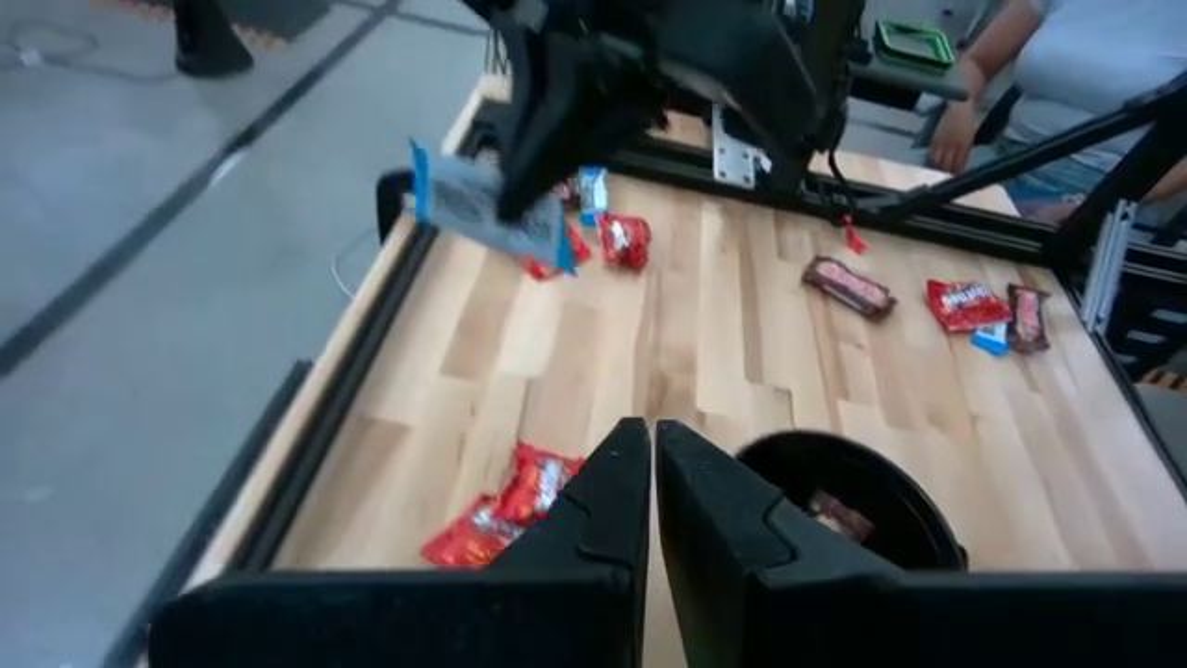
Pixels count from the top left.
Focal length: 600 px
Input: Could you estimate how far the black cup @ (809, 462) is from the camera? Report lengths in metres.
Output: 0.386 metres
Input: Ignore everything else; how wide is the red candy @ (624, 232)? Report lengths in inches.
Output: 1.9 inches
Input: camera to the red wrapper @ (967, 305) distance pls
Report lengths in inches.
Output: 25.6 inches
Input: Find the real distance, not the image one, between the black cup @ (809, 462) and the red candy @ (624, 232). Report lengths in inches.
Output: 12.8 inches
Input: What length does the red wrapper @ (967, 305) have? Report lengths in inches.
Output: 3.5 inches
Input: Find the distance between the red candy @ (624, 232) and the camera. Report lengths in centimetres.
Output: 62.7 centimetres
